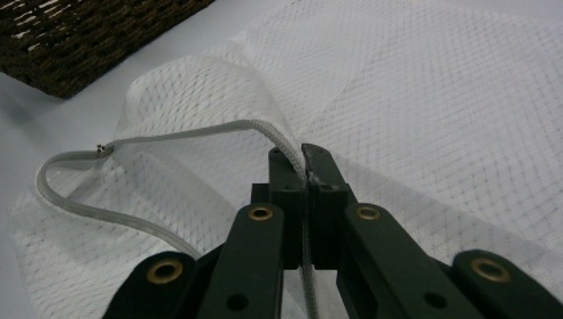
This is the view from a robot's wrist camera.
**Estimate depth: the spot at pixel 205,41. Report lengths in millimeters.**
294 mm

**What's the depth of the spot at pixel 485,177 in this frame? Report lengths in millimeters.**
156 mm

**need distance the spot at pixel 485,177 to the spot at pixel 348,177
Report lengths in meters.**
0.073 m

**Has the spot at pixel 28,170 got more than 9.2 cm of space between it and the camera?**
Yes

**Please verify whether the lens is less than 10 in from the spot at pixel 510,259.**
Yes

